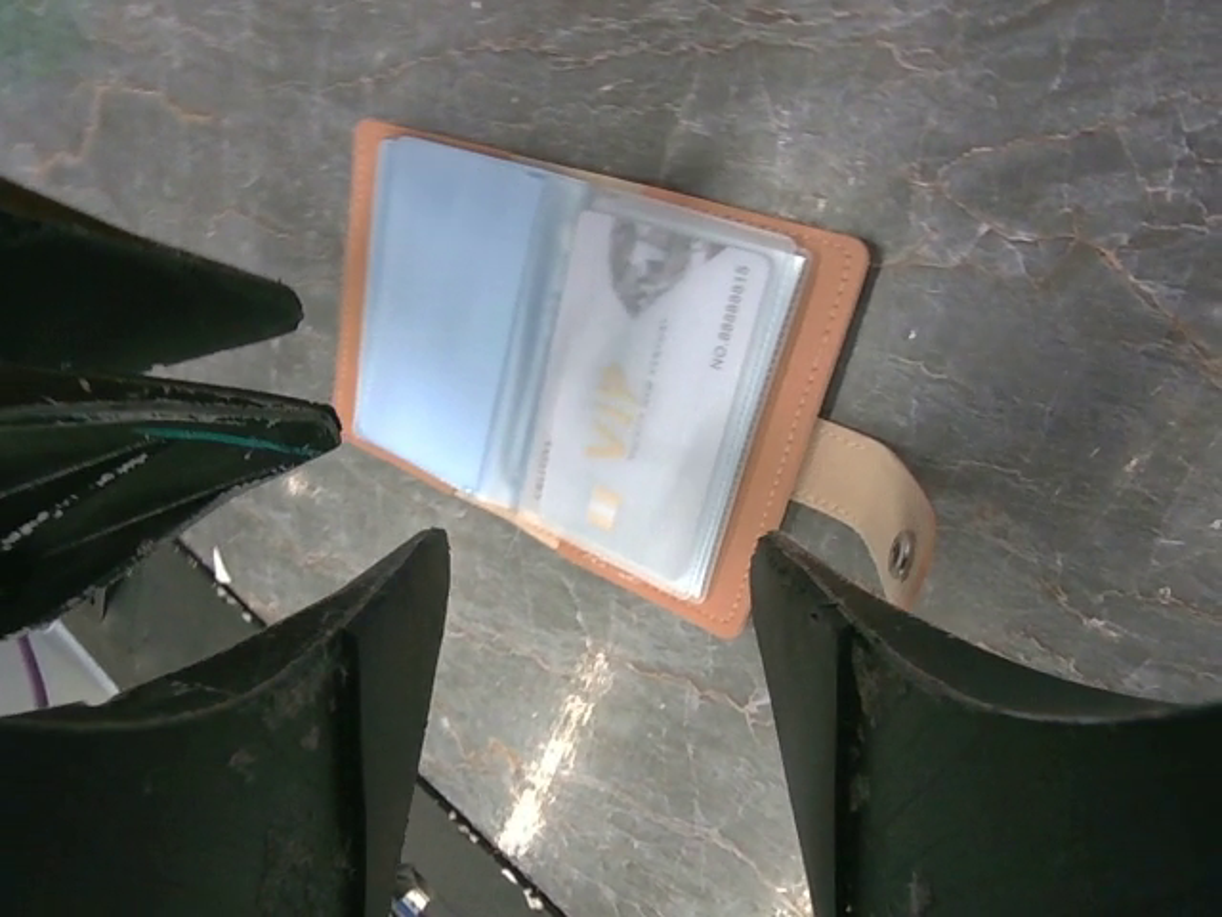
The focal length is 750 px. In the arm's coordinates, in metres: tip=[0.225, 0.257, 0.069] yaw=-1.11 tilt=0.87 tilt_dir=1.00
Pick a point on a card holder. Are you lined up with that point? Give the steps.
Card holder: at (596, 354)
Where the gripper would land if it went straight down: (698, 501)
Error right in the image ≈ -0.028 m
Error up in the image ≈ 0.037 m
Image right, in the arm's axes = (cos(yaw), sin(yaw)) = (cos(-1.11), sin(-1.11)) = (0.445, -0.896)
Image up, in the arm's axes = (-sin(yaw), cos(yaw)) = (0.896, 0.445)
Move = error right × image right + error up × image up = -0.028 × (0.445, -0.896) + 0.037 × (0.896, 0.445) = (0.021, 0.042) m
Target = tip + move = (0.225, 0.257) + (0.021, 0.042) = (0.246, 0.299) m
Length of the move = √(0.021² + 0.042²) = 0.047 m
Lined up (within 0.02 m)? 0.047 ≥ 0.02, so no
